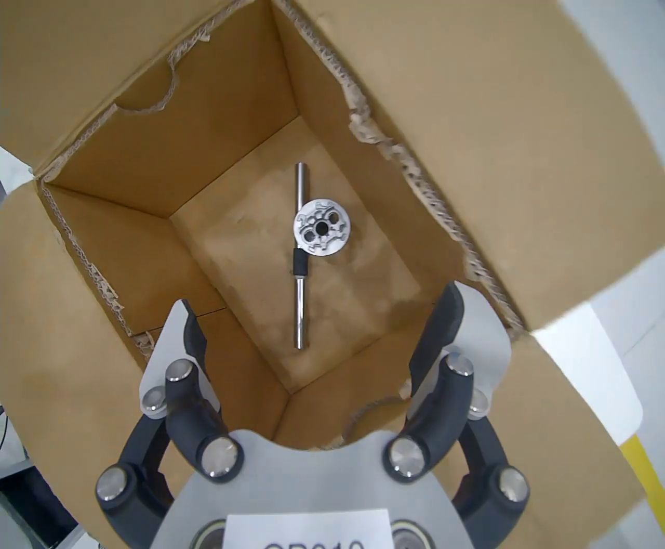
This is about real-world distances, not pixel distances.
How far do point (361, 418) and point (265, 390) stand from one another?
142 mm

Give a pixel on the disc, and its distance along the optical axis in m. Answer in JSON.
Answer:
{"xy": [322, 226], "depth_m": 0.265}

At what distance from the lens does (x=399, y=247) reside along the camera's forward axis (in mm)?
290

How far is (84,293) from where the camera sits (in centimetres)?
17.3

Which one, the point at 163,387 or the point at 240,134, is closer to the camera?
the point at 163,387

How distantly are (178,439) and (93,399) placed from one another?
0.168 metres

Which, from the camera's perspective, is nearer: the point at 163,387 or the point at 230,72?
the point at 163,387

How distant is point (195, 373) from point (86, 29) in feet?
0.754

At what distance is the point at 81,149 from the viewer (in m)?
0.182

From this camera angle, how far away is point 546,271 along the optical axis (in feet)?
0.492

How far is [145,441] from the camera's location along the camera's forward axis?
72 millimetres

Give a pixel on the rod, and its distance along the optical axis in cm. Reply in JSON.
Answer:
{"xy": [297, 316], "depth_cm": 30.8}

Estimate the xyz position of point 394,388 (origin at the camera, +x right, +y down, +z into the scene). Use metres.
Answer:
(0.053, 0.090, 0.189)

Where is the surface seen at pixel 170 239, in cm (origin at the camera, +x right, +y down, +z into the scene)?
(-19.1, -3.6, 30.9)

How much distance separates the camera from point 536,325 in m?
0.154

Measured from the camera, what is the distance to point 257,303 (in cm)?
32.8

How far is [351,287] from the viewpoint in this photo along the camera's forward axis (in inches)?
12.53

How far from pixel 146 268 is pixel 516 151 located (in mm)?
313

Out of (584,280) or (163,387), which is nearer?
(163,387)
